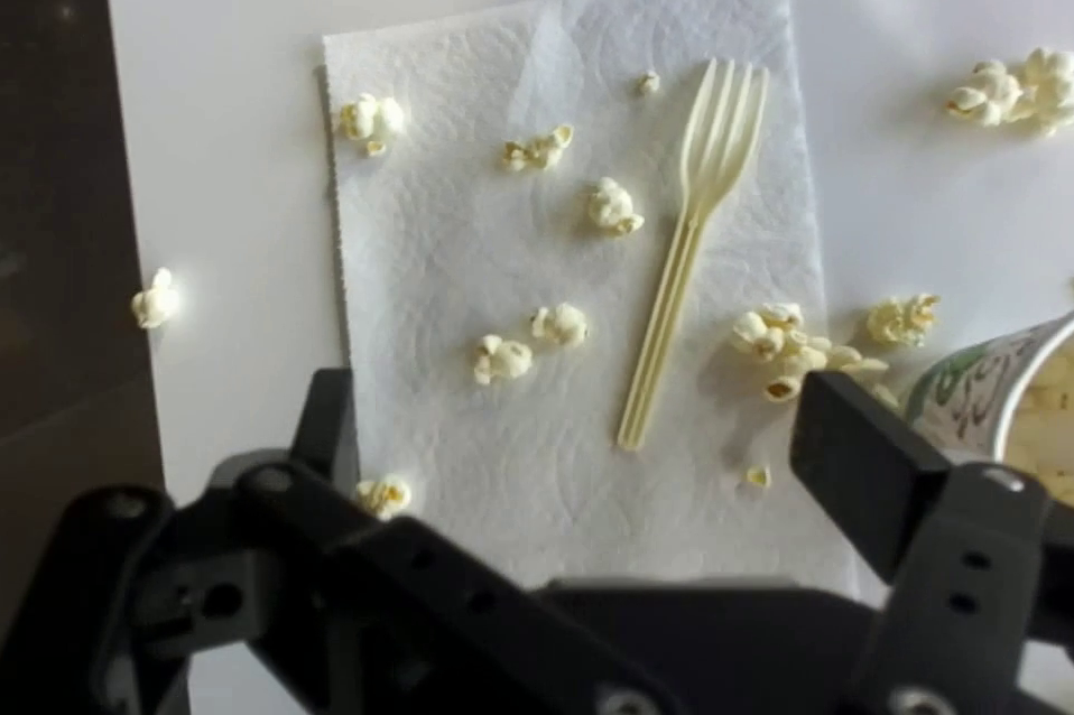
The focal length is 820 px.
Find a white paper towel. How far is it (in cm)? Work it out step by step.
Pixel: (473, 248)
Opposite edges: (349, 322), (820, 273)
Apparent size = sqrt((820 - 349)^2 + (322 - 273)^2) = 474 px
Actual size: about 17.9 cm
Distance from the camera = focal length * actual size / apparent size = 820 * 17.9 / 474 = 31.0 cm
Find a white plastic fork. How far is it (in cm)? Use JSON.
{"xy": [718, 145], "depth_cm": 30.7}
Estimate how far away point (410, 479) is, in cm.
33.0
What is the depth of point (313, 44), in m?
0.348
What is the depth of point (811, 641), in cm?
8.7
